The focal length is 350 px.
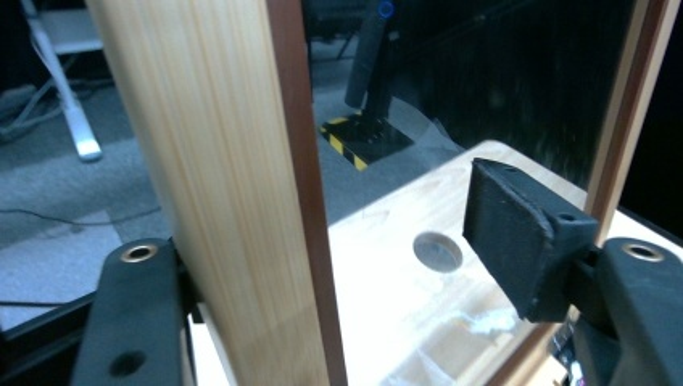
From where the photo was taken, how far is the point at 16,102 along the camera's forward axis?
1428mm

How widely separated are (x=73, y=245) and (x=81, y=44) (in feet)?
2.793

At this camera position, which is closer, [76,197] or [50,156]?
[76,197]

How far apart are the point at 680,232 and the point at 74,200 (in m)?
1.486

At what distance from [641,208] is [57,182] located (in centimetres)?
155.5

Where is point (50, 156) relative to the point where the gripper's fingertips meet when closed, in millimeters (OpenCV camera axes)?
(-1078, -137, 1162)

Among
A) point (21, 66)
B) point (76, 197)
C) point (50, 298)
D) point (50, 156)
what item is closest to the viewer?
point (50, 298)

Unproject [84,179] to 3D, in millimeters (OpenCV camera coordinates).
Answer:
(-903, -49, 1218)

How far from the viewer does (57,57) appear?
1324 mm

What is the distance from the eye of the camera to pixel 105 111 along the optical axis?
1517 millimetres

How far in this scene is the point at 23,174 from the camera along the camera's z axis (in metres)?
1.193

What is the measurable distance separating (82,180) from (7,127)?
1.400ft

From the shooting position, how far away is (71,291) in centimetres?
92.9

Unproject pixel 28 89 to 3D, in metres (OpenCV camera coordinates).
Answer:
(-1.341, -0.447, 1.486)

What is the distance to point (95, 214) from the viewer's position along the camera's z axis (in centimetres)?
111.9

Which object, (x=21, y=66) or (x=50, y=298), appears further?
(x=21, y=66)

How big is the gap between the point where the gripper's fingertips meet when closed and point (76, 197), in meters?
1.374

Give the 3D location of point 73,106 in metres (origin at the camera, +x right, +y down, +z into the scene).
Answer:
(-1.105, -0.357, 1.428)

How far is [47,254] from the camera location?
0.995 metres

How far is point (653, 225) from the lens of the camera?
0.431m

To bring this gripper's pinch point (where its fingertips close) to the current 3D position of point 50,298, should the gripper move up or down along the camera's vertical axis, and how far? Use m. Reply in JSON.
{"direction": "down", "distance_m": 0.274}

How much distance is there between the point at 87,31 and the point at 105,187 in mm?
671

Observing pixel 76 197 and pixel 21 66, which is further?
pixel 21 66

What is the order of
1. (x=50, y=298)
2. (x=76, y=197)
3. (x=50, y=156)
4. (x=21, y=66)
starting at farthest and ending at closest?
1. (x=21, y=66)
2. (x=50, y=156)
3. (x=76, y=197)
4. (x=50, y=298)

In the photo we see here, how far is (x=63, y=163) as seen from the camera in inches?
49.51

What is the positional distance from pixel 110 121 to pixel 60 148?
22.9 centimetres
